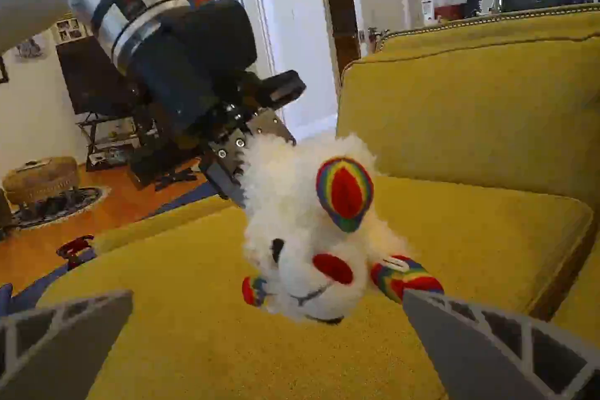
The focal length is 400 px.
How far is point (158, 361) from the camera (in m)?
0.381
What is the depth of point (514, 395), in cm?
6.6
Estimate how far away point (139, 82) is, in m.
0.273
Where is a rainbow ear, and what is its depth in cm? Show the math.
Pixel: (343, 182)
Edge pixels: (324, 209), (368, 173)
Apparent size = √((368 − 324)² + (209 − 173)²) = 57 px
Physical size ≈ 2.2 cm
Depth = focal length × physical size ÷ apparent size = 400 × 2.2 ÷ 57 = 15.4 cm
